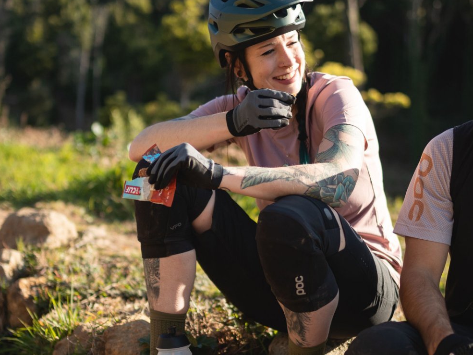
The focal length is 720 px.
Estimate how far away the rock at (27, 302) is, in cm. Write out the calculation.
Edges: (30, 276), (13, 327)
Real span ≈ 29.1 cm
Span in pixels = √((30 − 13)² + (327 − 276)²) = 54 px
Distance from the camera = focal length × real span ÷ span in pixels = 720 × 29.1 ÷ 54 = 388.0 cm
